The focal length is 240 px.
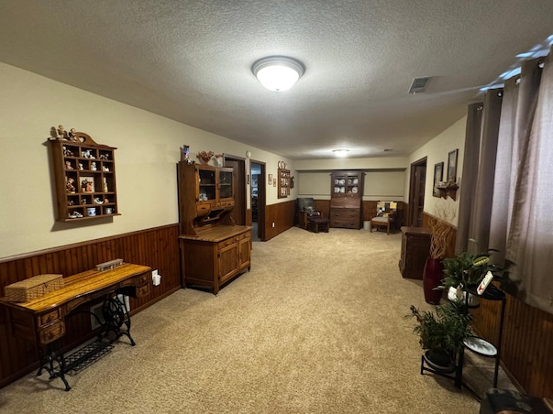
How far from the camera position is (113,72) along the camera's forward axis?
6.01ft

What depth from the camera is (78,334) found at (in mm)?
2187

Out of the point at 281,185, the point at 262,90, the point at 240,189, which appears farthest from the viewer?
the point at 281,185

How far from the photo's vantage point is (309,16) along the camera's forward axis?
3.92ft

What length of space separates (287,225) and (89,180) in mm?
5566

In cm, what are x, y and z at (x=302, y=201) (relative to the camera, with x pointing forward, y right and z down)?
(806, 89, -17)

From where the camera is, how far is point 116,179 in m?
2.46

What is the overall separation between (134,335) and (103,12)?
8.21 ft

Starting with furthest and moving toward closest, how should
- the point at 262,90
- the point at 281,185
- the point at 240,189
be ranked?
the point at 281,185 > the point at 240,189 > the point at 262,90

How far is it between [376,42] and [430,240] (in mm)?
2969

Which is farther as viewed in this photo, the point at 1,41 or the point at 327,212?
the point at 327,212

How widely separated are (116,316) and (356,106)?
10.7 ft

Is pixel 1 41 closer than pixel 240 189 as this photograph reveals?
Yes

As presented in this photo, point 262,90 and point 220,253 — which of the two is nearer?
point 262,90

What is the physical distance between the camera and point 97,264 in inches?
91.4

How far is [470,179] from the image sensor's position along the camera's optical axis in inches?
92.0

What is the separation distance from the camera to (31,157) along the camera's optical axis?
74.3 inches

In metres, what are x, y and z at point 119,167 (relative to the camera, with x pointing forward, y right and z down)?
(2.51, -1.63, -0.42)

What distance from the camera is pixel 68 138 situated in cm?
205

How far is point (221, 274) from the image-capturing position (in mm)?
3184

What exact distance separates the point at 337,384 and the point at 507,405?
0.95m

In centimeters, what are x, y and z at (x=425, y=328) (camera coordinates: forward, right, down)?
(176, 114, 92)

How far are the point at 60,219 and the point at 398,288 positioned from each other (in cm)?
387
